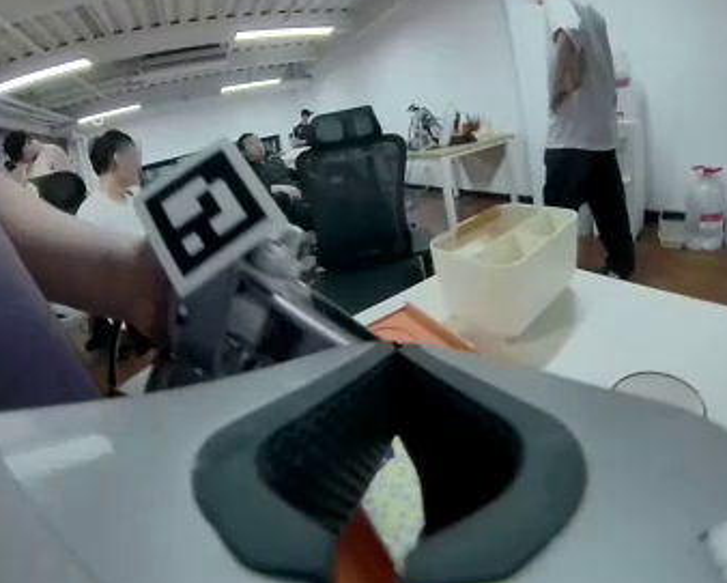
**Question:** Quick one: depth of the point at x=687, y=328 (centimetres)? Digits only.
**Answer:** 30.3

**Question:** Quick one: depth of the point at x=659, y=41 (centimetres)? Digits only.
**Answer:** 105.5

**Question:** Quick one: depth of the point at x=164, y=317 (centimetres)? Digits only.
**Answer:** 19.2

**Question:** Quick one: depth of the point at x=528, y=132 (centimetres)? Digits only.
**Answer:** 208.5

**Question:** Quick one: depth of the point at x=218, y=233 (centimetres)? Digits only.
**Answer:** 16.2

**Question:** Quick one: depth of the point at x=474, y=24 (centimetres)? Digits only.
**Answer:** 206.2

